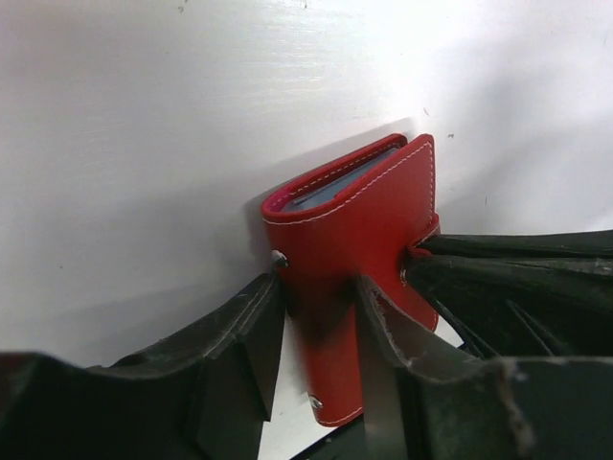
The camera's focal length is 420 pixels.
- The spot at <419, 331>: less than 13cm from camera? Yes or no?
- yes
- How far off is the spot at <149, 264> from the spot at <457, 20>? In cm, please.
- That's roughly 14.5cm.
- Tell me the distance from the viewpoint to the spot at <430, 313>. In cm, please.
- Roughly 19.4cm from the viewpoint.
